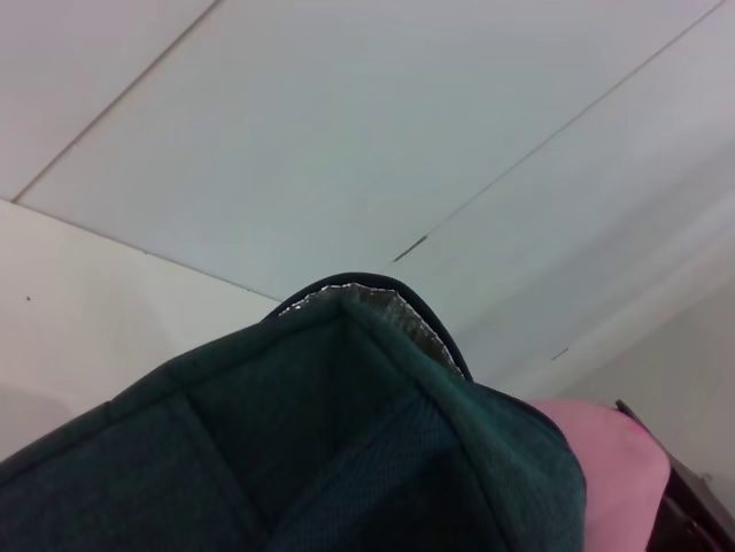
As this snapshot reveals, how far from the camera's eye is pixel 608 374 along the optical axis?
157.1cm

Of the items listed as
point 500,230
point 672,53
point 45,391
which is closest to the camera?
point 45,391

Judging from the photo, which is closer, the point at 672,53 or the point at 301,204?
the point at 301,204

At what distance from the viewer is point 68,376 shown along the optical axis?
0.375 meters

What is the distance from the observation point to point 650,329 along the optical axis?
150.0 cm

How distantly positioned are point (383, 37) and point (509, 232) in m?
0.375

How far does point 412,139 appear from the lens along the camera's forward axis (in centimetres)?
57.1

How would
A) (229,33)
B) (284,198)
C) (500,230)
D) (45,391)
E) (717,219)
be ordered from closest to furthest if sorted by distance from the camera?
(45,391) → (229,33) → (284,198) → (500,230) → (717,219)

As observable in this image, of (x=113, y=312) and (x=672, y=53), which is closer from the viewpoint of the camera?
(x=113, y=312)

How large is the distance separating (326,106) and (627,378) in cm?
127.6

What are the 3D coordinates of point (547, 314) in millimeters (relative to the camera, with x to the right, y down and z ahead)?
(292, 55, 1091)

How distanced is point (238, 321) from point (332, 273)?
0.126 meters

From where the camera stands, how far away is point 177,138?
45.5cm

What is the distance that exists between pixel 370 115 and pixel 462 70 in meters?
0.079

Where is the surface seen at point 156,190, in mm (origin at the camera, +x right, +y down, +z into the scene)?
(-139, -61, 484)

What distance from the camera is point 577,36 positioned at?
0.567 m

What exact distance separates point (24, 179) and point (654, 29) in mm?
517

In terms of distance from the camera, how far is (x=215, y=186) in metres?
0.507

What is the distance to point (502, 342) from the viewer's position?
109.4 cm

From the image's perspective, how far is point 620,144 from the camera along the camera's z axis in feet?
2.455

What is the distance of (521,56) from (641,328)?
104.6 cm

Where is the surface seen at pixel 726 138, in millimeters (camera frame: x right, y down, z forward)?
(453, -174, 874)

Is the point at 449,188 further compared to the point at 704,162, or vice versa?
the point at 704,162
